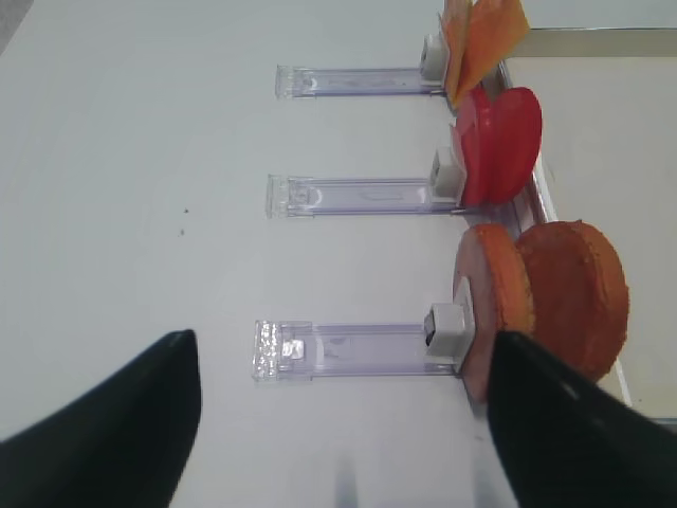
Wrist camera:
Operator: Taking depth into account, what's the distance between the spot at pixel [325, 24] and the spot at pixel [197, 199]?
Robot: 0.254 m
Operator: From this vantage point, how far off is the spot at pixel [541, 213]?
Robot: 0.384 m
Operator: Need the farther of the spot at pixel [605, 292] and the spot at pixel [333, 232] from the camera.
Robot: The spot at pixel [333, 232]
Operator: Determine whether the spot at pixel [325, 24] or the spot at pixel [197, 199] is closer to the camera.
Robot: The spot at pixel [197, 199]
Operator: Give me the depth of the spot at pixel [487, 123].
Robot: 0.348 m
